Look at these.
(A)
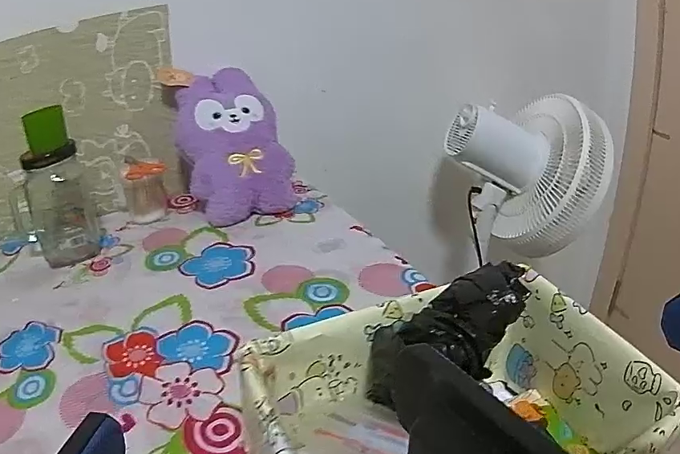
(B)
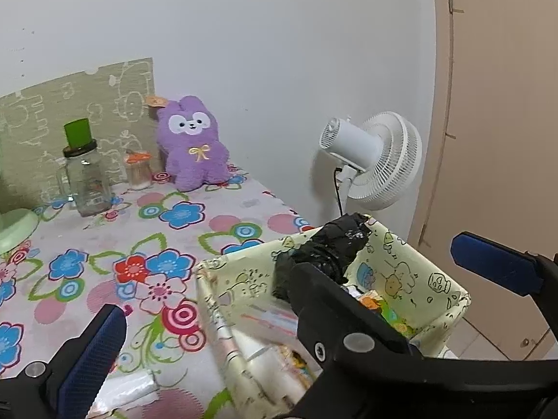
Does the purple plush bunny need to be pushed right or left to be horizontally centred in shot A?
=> Right.
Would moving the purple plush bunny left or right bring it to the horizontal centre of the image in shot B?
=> Right.
